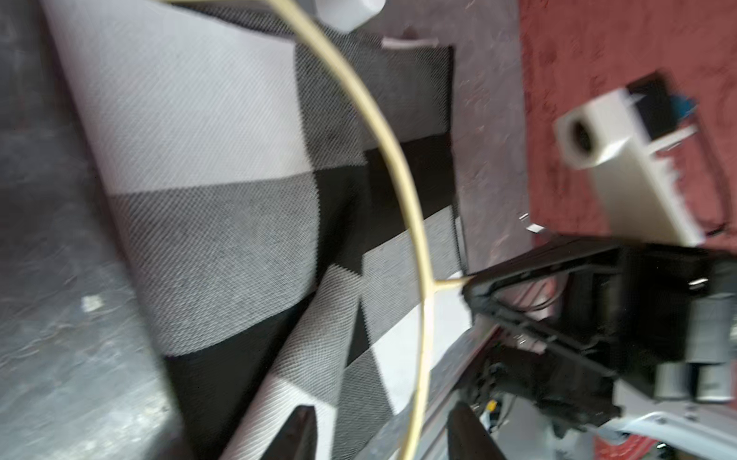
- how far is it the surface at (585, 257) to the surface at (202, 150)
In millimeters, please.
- 208 millimeters
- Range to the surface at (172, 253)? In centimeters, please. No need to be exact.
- 16 centimeters
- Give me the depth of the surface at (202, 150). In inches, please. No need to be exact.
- 7 inches
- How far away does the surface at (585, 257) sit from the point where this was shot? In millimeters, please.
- 165 millimeters
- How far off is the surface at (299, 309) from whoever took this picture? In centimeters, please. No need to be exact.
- 20 centimeters
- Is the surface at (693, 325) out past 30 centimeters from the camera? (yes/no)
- No
